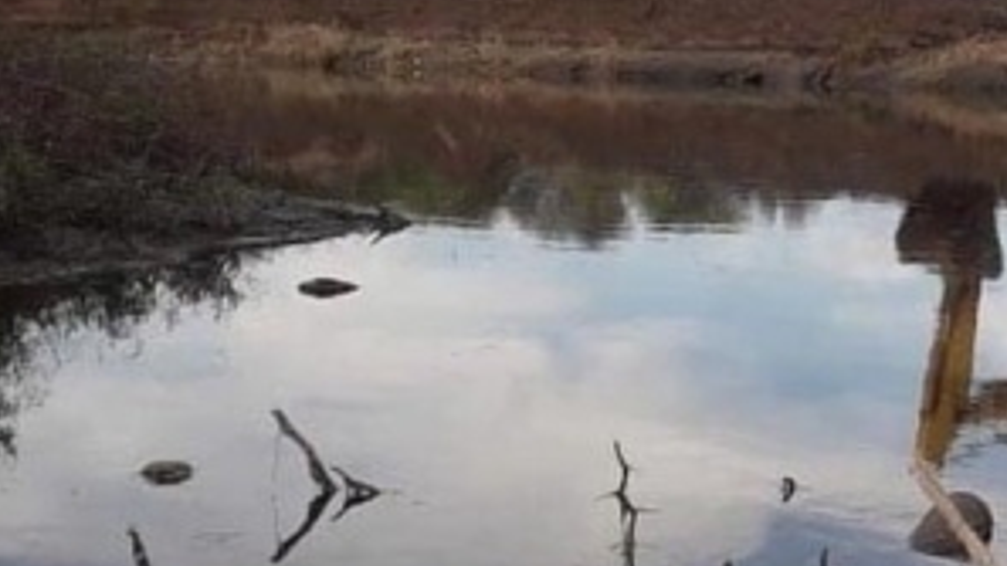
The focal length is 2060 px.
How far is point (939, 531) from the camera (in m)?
8.281
